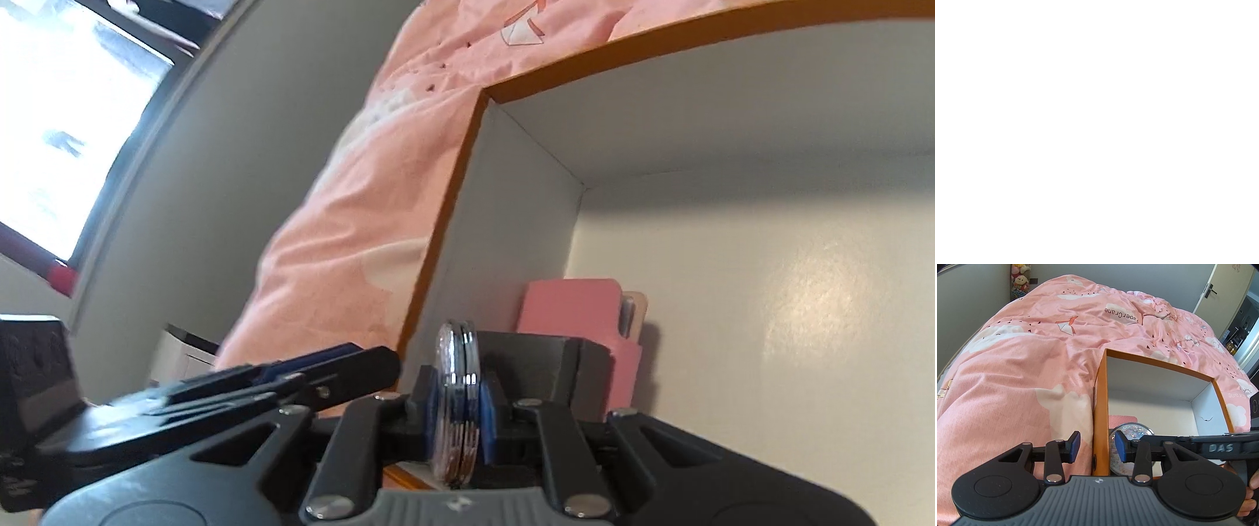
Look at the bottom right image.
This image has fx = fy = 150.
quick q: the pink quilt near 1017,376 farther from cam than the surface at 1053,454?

yes

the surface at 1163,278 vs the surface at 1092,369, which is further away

the surface at 1163,278

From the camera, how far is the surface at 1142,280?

144.6 centimeters

